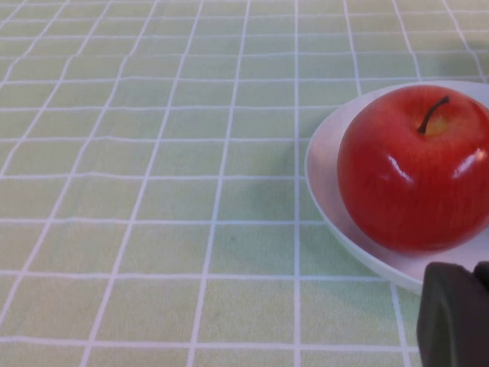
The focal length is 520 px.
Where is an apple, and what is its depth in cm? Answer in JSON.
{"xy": [425, 171], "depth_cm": 22.4}
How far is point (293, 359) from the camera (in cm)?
23.4
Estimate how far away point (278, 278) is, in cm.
26.8
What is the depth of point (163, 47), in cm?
46.9
